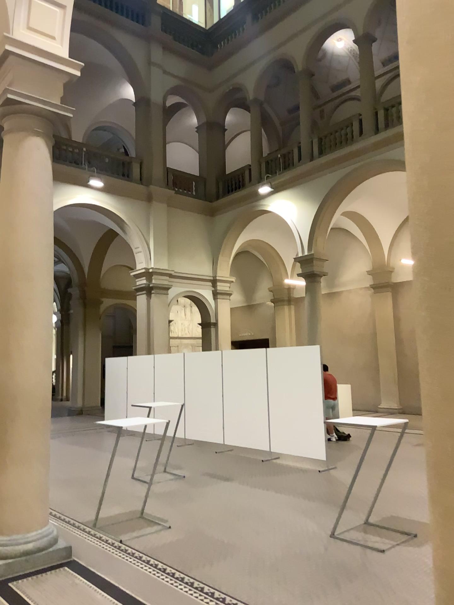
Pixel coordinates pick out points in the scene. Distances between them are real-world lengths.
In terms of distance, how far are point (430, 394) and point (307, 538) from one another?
149 inches

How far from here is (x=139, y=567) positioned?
4.10m

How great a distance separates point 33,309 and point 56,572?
2.22m

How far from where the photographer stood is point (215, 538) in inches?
184

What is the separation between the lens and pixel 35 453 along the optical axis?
4504 mm

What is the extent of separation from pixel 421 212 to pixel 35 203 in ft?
13.5

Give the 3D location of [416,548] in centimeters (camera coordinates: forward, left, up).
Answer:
(441, -167, -221)

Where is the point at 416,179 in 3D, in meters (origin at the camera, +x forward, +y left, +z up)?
(1.58, -0.60, 0.36)

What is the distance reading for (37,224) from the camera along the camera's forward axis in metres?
4.80

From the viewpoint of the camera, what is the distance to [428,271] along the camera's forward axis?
1.48 metres

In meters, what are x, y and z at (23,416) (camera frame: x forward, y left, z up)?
(4.45, 1.79, -1.06)

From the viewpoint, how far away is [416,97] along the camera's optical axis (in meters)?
1.59

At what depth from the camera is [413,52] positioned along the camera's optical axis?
1595 millimetres

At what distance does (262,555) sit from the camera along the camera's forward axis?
14.2 feet

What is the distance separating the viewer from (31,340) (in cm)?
456
